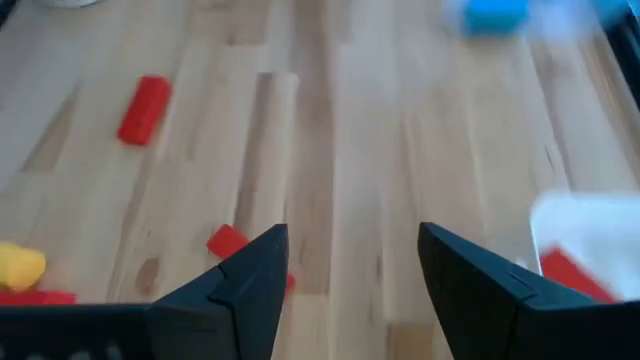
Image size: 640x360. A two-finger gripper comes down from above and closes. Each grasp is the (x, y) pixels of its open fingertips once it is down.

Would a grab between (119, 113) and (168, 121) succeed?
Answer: Yes

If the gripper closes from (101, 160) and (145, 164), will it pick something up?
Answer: No

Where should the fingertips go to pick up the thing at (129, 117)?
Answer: [[125, 112], [164, 117]]

